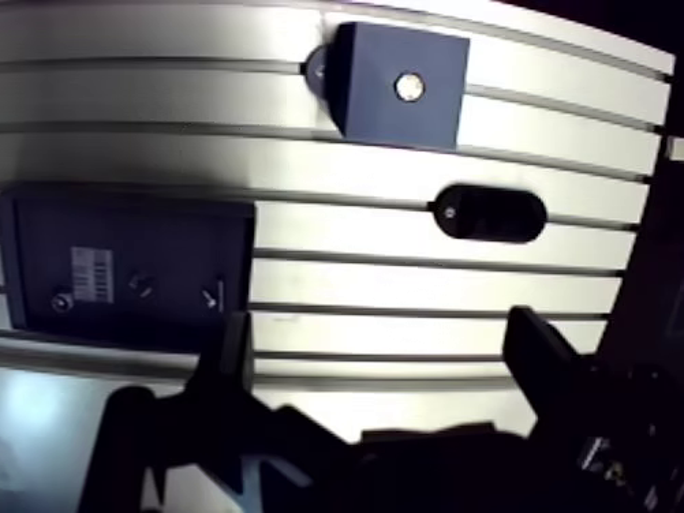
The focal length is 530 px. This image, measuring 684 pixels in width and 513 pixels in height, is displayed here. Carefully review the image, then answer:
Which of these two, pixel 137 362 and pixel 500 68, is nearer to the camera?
pixel 500 68

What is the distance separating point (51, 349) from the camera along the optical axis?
1.427 feet

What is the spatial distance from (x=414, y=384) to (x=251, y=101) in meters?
0.302

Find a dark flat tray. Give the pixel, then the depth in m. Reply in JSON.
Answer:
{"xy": [27, 225], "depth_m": 0.376}

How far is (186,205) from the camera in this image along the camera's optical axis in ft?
1.238

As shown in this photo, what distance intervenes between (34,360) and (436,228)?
1.279 ft

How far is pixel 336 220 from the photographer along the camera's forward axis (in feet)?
1.376

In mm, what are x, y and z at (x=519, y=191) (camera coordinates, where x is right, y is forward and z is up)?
(152, 426, 55)

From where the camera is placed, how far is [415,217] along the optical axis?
16.80 inches

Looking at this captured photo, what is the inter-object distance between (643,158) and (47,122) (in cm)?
52.2

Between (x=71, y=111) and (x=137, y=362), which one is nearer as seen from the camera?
(x=71, y=111)

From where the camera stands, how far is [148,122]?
370mm

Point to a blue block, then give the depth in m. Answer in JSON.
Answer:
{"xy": [376, 115], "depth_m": 0.317}

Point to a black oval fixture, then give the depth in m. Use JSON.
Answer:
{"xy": [486, 213], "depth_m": 0.411}

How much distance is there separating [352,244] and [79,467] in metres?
0.383

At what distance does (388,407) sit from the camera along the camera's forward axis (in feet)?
1.629

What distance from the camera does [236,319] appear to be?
15.6cm

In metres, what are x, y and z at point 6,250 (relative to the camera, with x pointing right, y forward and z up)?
(-0.268, 0.358, 0.006)

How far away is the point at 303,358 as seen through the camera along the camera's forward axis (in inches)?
18.66
